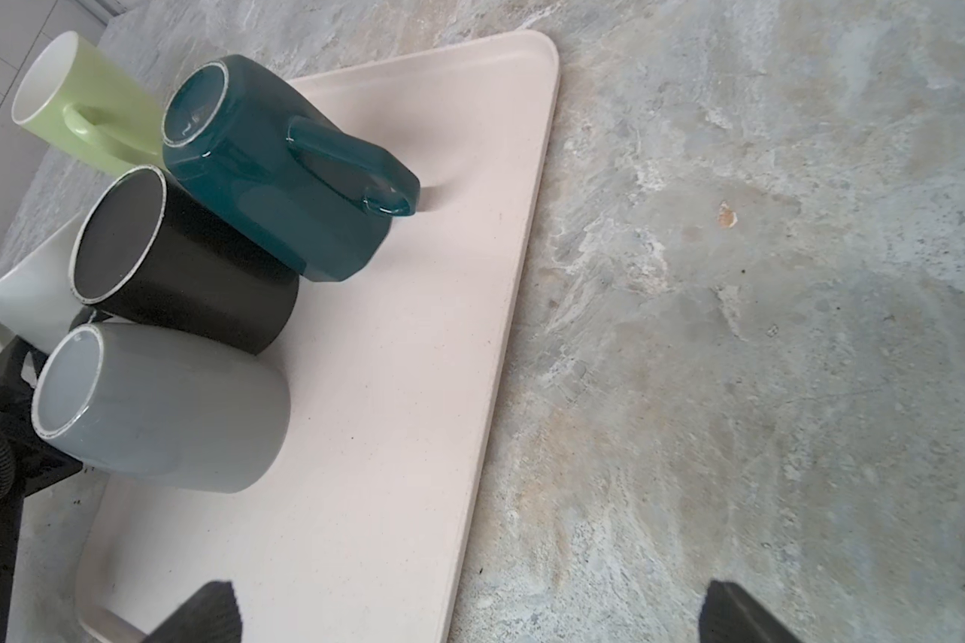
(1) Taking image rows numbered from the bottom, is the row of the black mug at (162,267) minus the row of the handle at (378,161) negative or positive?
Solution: negative
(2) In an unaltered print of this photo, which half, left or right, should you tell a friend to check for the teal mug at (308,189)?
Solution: left
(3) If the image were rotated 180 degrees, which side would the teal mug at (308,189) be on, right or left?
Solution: right
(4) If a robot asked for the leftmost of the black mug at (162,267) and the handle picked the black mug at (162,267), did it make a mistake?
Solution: no
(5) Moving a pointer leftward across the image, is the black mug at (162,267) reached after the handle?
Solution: yes
